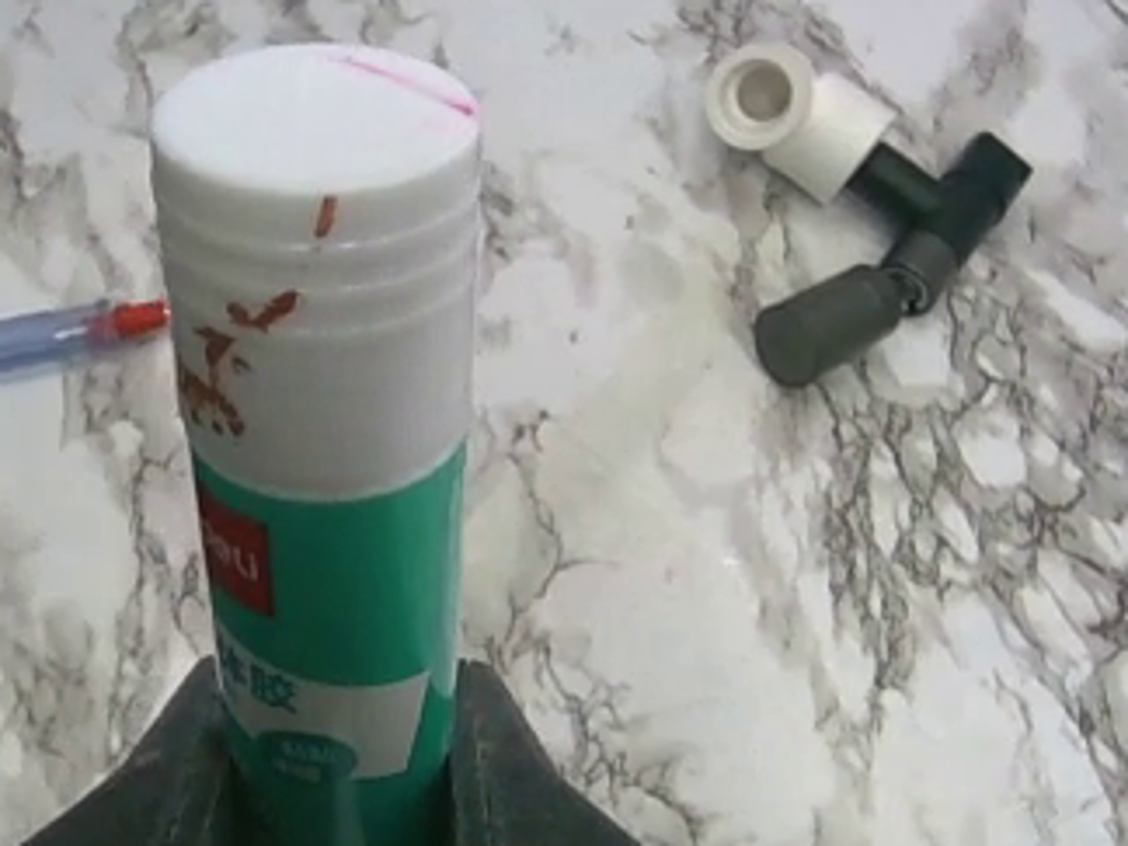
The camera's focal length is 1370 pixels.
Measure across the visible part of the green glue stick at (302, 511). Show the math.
Real size ≈ 1.8 cm
Endpoints: (200, 511), (461, 511)
Size in the image = 461 - 200 = 261 px
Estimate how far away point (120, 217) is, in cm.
46.4
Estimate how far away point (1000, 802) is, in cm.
38.3
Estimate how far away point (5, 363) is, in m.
0.429
